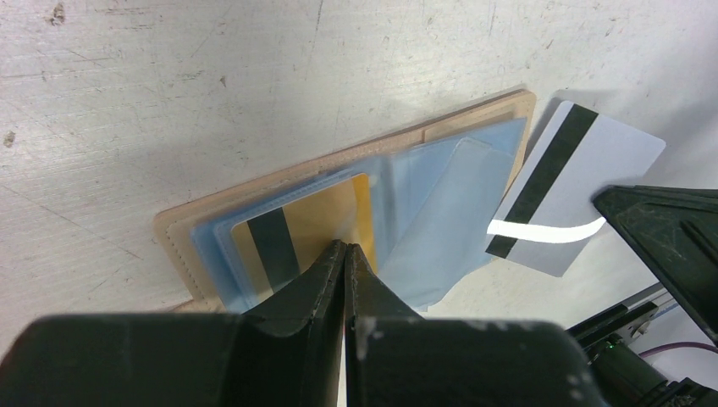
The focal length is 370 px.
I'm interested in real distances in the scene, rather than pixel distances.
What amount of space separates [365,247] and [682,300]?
0.501 feet

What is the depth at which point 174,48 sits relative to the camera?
9.7 centimetres

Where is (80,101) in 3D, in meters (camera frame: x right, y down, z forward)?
(-0.072, -0.028, 0.094)

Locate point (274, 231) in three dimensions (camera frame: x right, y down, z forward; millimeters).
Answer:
(-30, 9, 135)

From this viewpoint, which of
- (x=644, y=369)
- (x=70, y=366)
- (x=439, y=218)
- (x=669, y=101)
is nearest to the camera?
(x=70, y=366)

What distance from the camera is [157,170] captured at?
112 mm

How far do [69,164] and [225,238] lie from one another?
0.050 m

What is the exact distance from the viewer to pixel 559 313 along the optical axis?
12.71 inches

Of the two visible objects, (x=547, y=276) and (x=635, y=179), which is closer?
(x=635, y=179)

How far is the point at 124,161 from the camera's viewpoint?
10.6 centimetres

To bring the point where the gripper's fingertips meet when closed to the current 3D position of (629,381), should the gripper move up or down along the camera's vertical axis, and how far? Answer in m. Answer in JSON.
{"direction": "down", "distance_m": 0.159}

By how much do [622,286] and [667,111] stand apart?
208mm

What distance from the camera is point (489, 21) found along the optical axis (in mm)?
135

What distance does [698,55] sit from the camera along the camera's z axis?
20.6 centimetres

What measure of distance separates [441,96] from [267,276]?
9.9 centimetres

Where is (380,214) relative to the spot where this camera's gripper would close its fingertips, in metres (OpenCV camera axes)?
(0.015, -0.014, 0.006)

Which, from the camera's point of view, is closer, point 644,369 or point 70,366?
point 70,366

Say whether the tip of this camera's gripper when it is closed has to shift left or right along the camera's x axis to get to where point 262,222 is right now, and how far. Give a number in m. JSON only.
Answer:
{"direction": "left", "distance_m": 0.029}

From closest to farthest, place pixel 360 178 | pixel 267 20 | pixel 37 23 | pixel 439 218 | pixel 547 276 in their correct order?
pixel 37 23 → pixel 267 20 → pixel 360 178 → pixel 439 218 → pixel 547 276

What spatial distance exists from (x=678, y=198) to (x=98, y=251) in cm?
23.8

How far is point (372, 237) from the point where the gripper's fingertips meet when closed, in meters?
0.015

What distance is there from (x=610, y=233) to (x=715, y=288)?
11.9 centimetres

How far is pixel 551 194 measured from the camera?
18.7 centimetres

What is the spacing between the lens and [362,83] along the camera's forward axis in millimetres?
126

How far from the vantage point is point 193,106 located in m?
0.106

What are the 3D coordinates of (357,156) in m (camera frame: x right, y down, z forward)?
(0.000, -0.020, 0.139)

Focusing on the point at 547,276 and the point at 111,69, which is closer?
the point at 111,69
